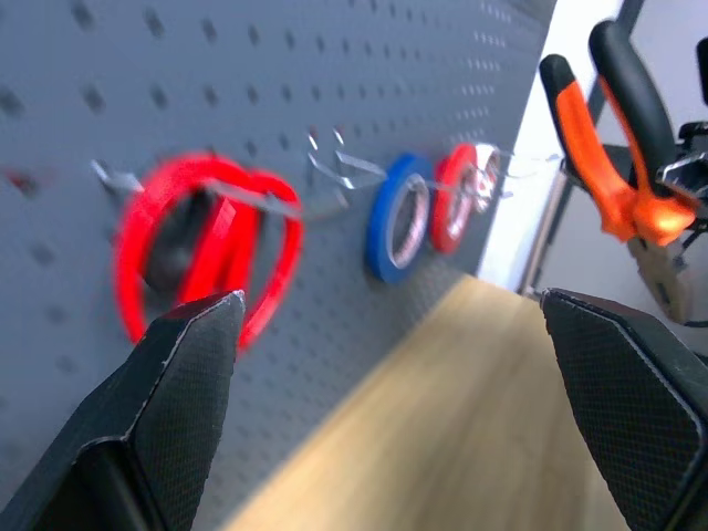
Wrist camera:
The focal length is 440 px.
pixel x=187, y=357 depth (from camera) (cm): 7.3
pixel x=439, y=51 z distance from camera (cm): 33.5
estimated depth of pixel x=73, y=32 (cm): 13.0
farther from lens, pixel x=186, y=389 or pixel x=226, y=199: pixel x=226, y=199
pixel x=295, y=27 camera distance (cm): 20.4
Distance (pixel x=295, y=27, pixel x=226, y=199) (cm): 10.3
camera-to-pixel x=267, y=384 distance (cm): 29.8
